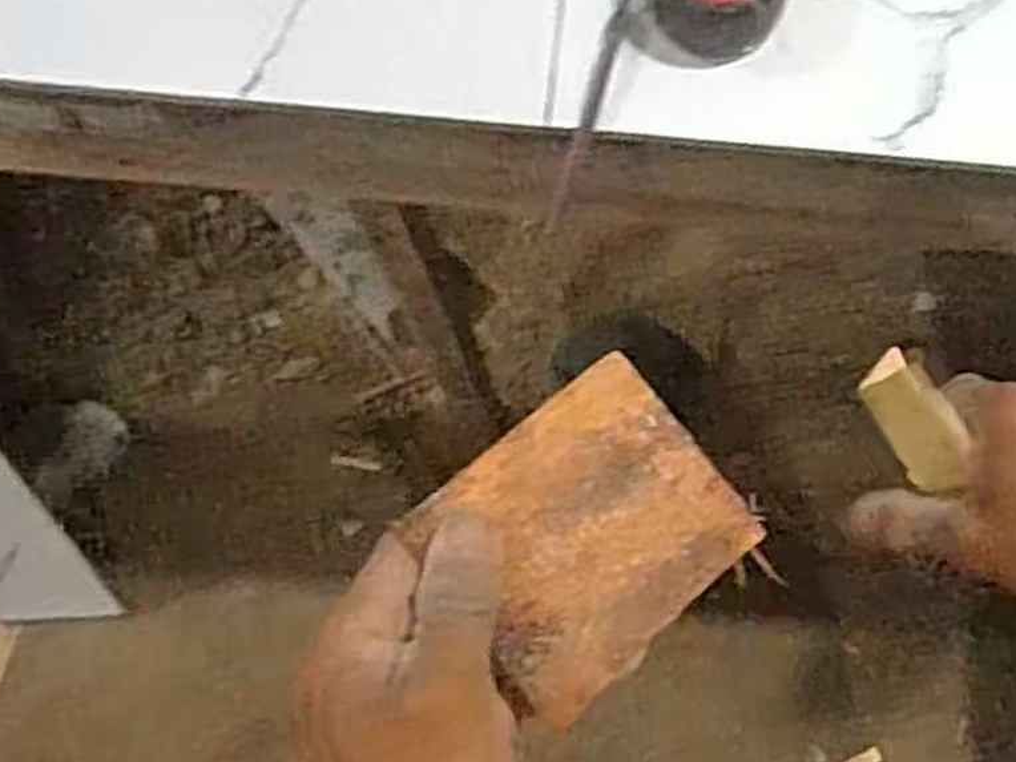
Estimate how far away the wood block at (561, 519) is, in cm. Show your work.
Edge pixels: (503, 694), (741, 494)
Actual size ≈ 10.5 cm
Apparent size = √((741 − 503)² + (694 − 494)²) = 311 px
Focal length ≈ 1050 px
Distance from the camera = focal length × actual size ÷ apparent size = 1050 × 10.5 ÷ 311 = 35.5 cm
